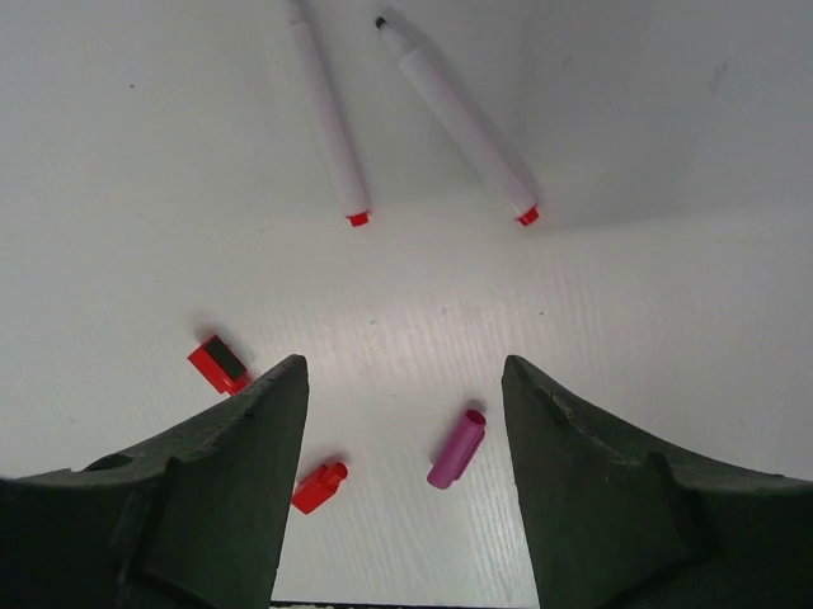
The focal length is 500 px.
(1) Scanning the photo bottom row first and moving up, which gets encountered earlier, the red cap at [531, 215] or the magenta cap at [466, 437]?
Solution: the magenta cap
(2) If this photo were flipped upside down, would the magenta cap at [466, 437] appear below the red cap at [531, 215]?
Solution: no
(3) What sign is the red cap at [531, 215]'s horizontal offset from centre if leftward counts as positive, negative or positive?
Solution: negative
